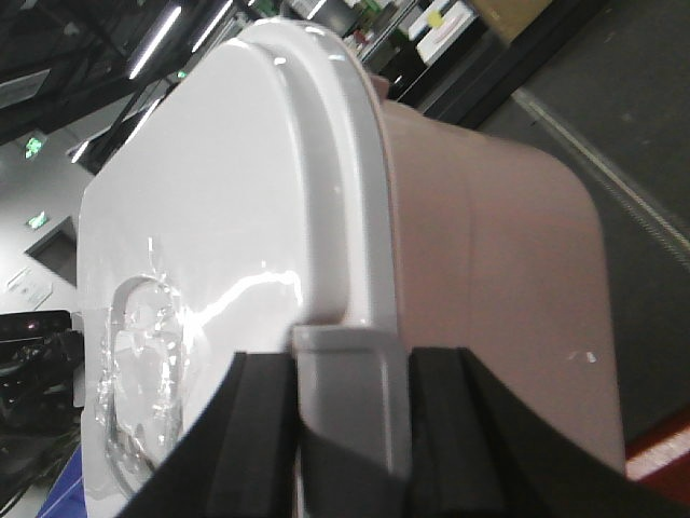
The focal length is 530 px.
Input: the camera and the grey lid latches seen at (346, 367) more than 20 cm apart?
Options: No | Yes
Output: No
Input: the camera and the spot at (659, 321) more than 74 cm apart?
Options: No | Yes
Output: No
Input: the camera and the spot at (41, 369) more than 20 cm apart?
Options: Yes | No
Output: Yes
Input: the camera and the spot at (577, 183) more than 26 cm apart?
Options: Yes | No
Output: No
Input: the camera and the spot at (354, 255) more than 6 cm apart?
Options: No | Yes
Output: Yes
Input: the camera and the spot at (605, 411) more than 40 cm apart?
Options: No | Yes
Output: No
